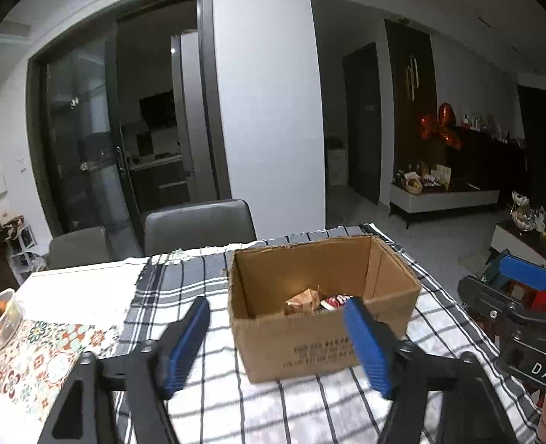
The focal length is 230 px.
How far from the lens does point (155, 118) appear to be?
2969 mm

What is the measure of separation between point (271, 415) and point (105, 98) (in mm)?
1775

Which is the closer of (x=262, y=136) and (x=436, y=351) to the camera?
(x=436, y=351)

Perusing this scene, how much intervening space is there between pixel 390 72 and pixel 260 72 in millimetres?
1676

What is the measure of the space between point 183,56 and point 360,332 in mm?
1704

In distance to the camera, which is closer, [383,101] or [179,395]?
[179,395]

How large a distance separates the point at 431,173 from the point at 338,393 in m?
2.70

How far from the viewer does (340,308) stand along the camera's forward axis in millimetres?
223

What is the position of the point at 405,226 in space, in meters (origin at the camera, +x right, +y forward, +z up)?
(1.390, 2.180, -0.031)

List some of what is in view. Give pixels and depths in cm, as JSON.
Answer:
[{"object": "cardboard box", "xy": [320, 337], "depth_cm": 23.9}, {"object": "table", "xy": [82, 281], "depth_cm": 54.9}]

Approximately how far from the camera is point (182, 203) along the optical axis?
3246mm

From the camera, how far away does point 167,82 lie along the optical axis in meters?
2.72

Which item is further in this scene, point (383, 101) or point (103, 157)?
point (383, 101)

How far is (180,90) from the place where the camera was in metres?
1.31

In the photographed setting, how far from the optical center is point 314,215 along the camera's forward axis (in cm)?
154.3

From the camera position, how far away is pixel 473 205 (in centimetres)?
214.8

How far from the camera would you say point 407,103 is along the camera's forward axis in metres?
1.95

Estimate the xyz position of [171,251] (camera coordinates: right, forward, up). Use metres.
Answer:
(-0.325, 0.693, -0.090)
